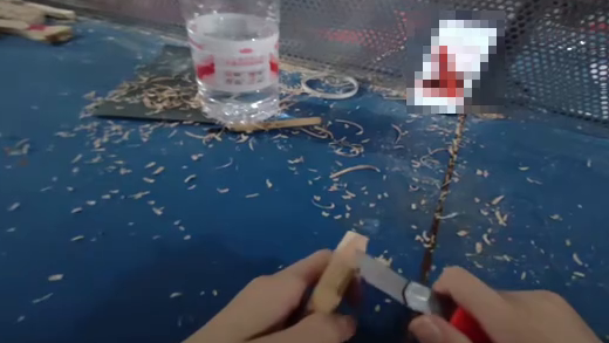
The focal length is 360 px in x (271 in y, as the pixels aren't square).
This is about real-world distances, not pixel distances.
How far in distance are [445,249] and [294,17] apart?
2.213ft

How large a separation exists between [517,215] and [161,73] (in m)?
0.526

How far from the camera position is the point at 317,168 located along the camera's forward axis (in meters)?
0.396

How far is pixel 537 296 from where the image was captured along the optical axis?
21.4 cm

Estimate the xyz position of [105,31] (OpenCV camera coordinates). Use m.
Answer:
(-0.356, -0.337, 0.656)

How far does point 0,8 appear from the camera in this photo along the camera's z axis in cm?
66.0

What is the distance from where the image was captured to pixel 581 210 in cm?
36.6

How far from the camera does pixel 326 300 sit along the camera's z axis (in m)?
0.226

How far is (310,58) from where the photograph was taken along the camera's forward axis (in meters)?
0.587

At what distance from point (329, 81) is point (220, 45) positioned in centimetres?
22.3

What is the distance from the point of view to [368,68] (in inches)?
22.25

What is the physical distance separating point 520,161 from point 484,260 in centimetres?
18.4

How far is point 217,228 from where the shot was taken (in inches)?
13.48

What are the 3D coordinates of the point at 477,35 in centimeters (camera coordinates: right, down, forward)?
(23.1, -24.0, 43.1)

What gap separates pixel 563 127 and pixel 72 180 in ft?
1.982

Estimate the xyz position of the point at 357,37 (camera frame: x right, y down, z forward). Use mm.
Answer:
(102, -347, 658)

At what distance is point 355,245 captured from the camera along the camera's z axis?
0.232 metres
